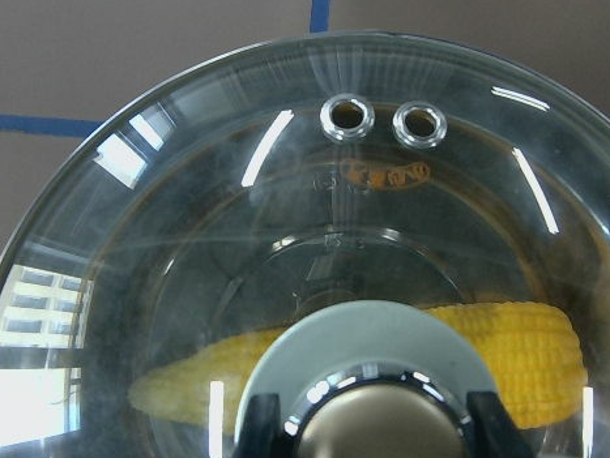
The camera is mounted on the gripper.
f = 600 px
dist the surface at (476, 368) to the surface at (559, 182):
3 inches
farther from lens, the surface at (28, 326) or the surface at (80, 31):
the surface at (80, 31)
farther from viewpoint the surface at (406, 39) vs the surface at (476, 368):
the surface at (406, 39)
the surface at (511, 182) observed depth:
8 inches
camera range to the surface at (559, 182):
8 inches
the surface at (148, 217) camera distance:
8 inches
